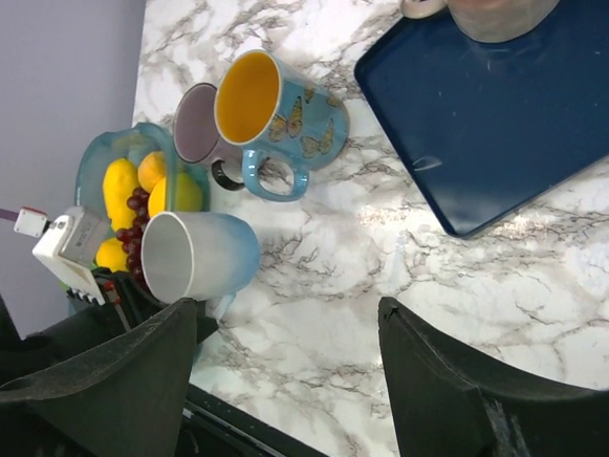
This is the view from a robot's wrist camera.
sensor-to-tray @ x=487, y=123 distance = 35 cm
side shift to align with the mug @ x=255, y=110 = Left by 4 cm
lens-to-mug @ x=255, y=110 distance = 42 cm
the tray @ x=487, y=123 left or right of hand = Right
